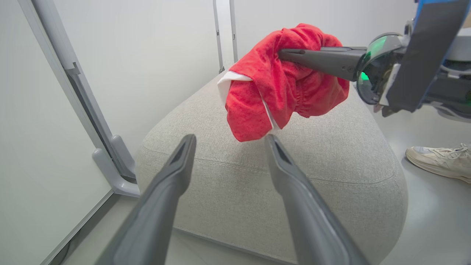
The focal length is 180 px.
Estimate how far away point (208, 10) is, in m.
1.22
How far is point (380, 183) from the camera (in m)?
0.26
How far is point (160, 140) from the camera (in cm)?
40.4
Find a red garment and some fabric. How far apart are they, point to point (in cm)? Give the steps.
Red garment: pixel (301, 90), depth ≈ 20.6 cm
Fabric: pixel (231, 212), depth ≈ 34.1 cm
Difference in the image plane ≈ 22.3 cm
Depth difference = 34.1 - 20.6 = 13.5 cm
Straight-line distance = √(difference in the image plane² + depth difference²) = √(22.3² + 13.5²) = 26.1 cm
